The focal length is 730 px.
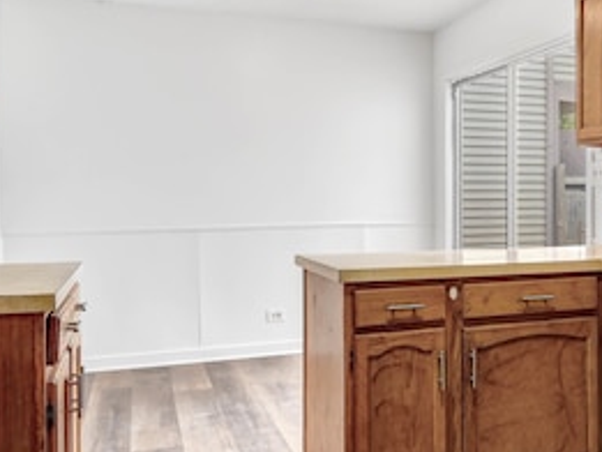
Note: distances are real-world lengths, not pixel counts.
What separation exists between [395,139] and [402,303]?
11.1 ft

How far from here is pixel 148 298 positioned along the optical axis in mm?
5167

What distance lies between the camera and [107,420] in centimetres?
397

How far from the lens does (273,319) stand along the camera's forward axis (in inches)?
212

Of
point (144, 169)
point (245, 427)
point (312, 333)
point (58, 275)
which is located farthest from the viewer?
point (144, 169)

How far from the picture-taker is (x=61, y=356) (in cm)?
211

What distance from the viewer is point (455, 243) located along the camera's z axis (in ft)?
17.7

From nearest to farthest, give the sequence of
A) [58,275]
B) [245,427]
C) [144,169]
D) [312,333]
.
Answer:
[58,275], [312,333], [245,427], [144,169]

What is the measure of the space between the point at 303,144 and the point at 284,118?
0.76ft

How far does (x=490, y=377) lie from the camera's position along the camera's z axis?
249 cm

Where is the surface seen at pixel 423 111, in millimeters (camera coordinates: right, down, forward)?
(982, -909, 5658)

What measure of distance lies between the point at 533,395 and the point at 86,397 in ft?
9.07

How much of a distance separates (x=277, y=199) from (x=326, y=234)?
1.48ft

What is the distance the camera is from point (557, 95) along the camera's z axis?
506 centimetres

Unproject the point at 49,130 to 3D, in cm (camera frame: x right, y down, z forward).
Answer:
(-157, -63, 497)

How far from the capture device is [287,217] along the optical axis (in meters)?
5.43

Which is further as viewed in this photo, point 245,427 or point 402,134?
point 402,134

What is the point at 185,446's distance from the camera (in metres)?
3.55

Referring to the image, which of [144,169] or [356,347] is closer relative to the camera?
[356,347]

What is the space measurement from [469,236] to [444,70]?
1283 mm

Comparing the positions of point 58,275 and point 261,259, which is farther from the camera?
point 261,259

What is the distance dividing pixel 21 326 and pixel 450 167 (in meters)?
4.03

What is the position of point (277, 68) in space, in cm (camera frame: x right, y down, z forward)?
(-14, -116, 533)
